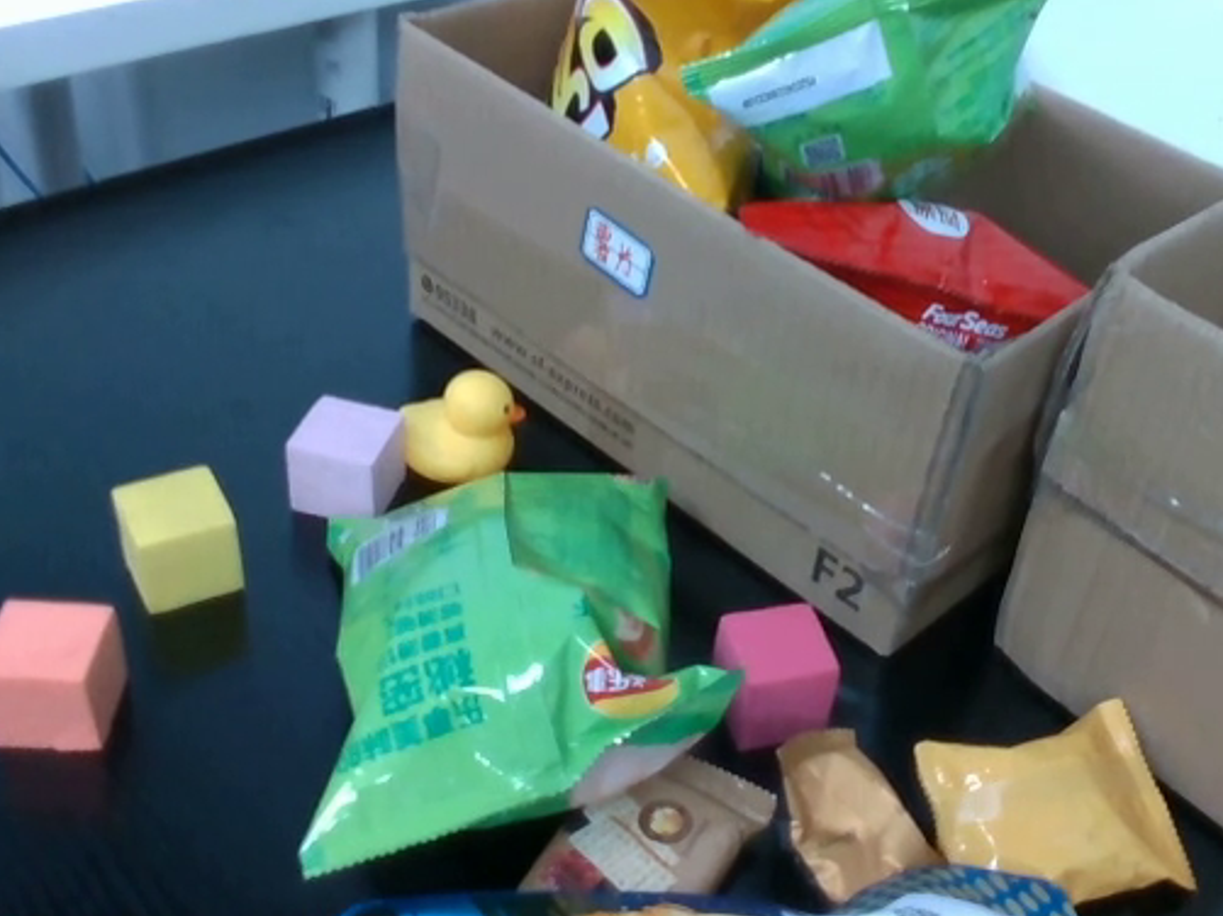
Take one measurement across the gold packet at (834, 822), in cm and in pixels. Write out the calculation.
Actual size ~ 3.9 cm
Opposite edges: (796, 849), (888, 785)
Apparent size = sqrt((888 - 796)**2 + (849 - 785)**2) = 112 px
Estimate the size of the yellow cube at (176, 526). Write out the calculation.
Actual size ~ 4.9 cm
Opposite edges: (164, 477), (195, 602)
Apparent size = sqrt((195 - 164)**2 + (602 - 477)**2) = 129 px
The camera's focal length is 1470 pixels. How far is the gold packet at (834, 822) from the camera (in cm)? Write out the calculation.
Depth = focal length * actual size / apparent size = 1470 * 3.9 / 112 = 51.2 cm
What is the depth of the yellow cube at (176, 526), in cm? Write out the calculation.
Depth = focal length * actual size / apparent size = 1470 * 4.9 / 129 = 55.8 cm
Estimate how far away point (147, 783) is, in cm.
50.1
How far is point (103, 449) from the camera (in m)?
0.617
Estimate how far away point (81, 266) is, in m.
0.705
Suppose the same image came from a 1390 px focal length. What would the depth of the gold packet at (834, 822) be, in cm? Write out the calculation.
Depth = focal length * actual size / apparent size = 1390 * 3.9 / 112 = 48.4 cm
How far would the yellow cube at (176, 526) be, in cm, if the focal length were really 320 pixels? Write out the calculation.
Depth = focal length * actual size / apparent size = 320 * 4.9 / 129 = 12.2 cm
